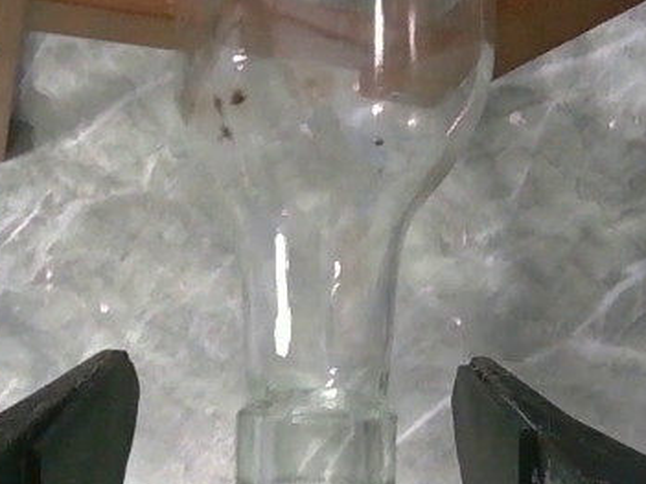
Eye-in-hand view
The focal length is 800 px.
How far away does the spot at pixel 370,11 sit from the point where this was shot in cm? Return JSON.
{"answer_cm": 13.8}
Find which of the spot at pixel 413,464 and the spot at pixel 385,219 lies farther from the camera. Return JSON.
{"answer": "spot at pixel 413,464"}
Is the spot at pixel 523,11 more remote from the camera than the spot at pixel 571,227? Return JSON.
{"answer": false}
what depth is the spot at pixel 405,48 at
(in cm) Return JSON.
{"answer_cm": 13.9}
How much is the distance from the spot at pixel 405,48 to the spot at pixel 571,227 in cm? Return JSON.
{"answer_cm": 8.3}
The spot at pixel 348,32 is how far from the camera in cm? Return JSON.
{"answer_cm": 13.7}
